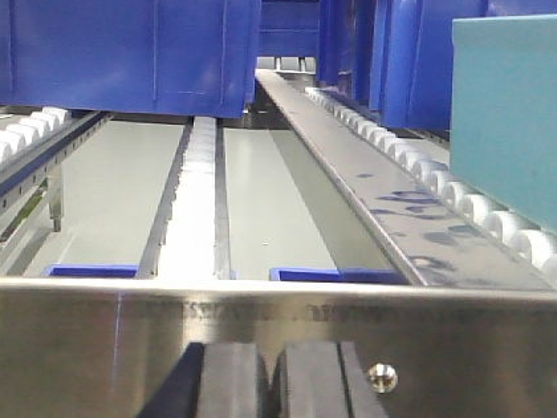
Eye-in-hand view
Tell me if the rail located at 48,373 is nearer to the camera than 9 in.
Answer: yep
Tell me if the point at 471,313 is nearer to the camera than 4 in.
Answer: nope
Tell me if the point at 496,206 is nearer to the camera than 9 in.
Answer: nope
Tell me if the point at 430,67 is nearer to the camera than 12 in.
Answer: nope
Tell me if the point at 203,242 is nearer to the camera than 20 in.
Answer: yep
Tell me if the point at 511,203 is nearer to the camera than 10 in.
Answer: nope
